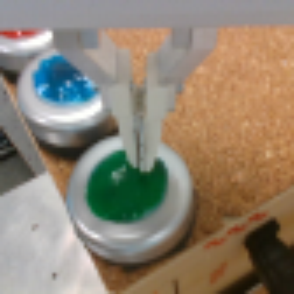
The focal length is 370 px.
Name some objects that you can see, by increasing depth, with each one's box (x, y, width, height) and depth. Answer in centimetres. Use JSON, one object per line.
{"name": "green push button", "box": [88, 150, 80, 74], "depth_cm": 18.1}
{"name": "blue push button", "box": [32, 56, 66, 49], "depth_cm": 21.9}
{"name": "wooden board", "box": [42, 28, 252, 262], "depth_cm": 24.7}
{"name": "black plastic part", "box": [245, 220, 49, 74], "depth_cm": 26.5}
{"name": "metal plate", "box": [0, 175, 105, 119], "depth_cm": 66.0}

